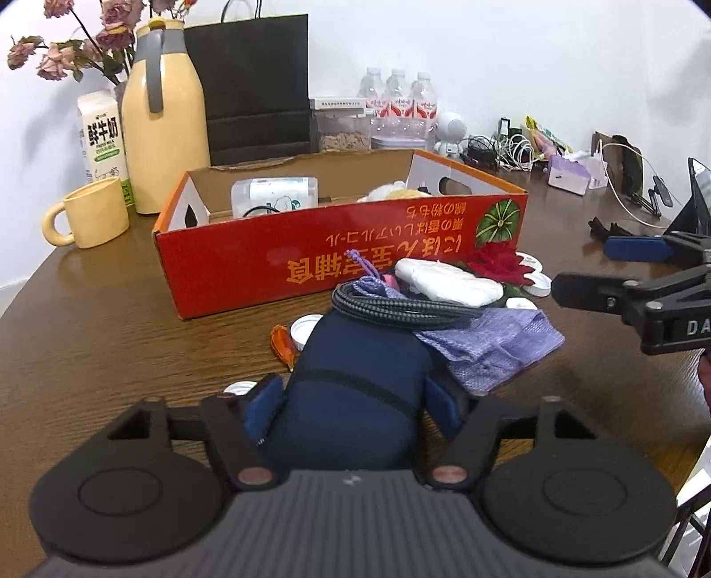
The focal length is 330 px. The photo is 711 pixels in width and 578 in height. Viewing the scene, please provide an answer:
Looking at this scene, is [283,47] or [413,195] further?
[283,47]

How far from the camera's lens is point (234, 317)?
0.761 ft

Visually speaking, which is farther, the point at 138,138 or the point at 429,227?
the point at 138,138

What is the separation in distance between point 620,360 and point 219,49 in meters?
0.716

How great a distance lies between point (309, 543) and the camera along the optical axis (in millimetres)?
41

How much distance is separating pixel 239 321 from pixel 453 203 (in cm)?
19.0

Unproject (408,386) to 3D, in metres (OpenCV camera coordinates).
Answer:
(0.023, 0.037, 0.133)

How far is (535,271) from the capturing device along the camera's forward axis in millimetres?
272

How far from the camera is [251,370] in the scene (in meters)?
0.191

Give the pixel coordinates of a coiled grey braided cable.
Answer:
(391, 307)

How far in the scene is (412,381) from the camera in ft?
0.447

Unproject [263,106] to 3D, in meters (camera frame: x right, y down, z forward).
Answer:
(-0.166, -0.349, 0.524)

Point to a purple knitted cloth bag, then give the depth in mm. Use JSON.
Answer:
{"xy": [489, 343], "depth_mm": 166}

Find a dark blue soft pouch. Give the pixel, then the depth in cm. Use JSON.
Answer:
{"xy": [360, 378], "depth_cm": 13.2}

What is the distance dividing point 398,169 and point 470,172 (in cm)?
13.6

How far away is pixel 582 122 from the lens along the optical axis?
0.851 meters

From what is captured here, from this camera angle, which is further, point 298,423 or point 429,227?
point 429,227

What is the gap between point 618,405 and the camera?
0.159m

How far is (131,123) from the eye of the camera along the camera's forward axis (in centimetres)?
35.4

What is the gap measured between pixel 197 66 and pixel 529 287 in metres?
0.629
